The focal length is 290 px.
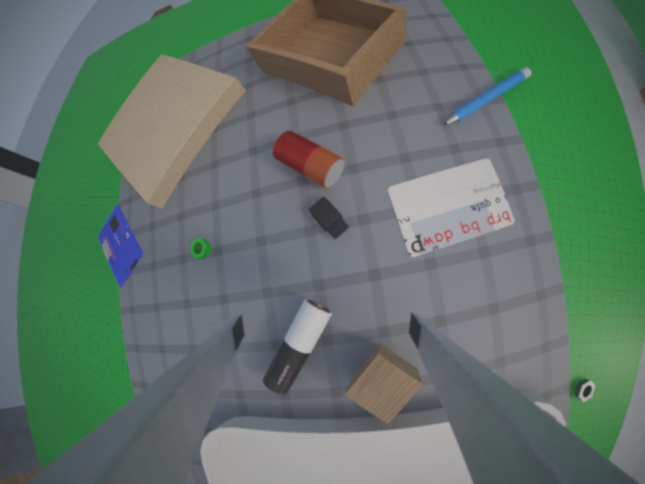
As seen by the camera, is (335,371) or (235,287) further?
(235,287)

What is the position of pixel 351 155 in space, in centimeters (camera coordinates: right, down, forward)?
(2.2, -6.7, 21.5)

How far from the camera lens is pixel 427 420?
15.5 centimetres

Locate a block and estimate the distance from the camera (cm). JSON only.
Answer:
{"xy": [384, 384], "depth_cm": 15.2}

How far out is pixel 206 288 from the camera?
227mm

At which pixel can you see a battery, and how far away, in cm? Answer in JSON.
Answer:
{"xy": [296, 346], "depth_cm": 18.1}

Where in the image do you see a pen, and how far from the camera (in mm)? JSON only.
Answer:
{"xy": [488, 96], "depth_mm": 186}

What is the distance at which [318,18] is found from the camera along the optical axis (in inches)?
9.68

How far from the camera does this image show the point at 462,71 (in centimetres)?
20.3

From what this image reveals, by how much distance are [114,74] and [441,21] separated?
0.512 meters

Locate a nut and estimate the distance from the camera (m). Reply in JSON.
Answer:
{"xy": [198, 246], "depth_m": 0.232}

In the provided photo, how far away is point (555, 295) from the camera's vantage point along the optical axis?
16.1 centimetres

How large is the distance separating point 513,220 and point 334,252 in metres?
0.137

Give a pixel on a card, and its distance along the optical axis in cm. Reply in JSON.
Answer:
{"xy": [449, 207], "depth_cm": 19.0}

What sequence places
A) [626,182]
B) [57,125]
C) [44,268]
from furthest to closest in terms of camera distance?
1. [57,125]
2. [44,268]
3. [626,182]

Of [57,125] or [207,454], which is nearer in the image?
[207,454]

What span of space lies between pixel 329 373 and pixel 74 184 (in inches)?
17.72

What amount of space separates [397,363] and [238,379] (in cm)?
13.0

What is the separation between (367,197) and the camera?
0.207 metres

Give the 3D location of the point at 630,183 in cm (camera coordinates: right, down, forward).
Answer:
(28.7, -5.5, 14.9)

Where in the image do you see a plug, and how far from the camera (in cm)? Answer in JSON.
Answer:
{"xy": [329, 218], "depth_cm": 20.1}

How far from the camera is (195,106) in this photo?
0.236 m

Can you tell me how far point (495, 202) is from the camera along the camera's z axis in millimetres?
182
